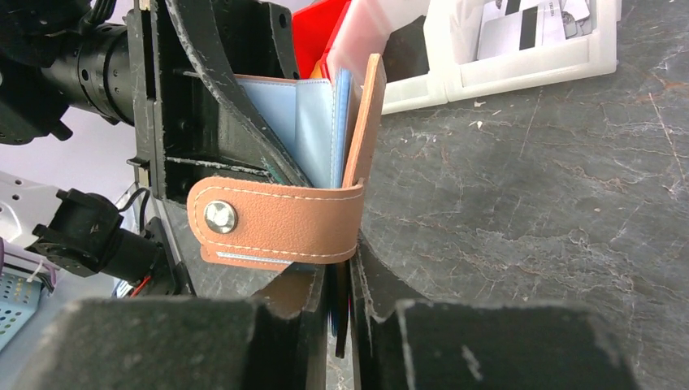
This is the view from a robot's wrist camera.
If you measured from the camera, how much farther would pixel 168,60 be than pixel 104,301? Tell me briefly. Around 105 millimetres deeper.
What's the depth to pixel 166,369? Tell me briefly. Around 30 millimetres.
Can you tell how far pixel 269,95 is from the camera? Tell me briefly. Depth: 108 millimetres.
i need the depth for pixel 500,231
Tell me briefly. 255 millimetres, roughly.
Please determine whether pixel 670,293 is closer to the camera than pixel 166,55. No
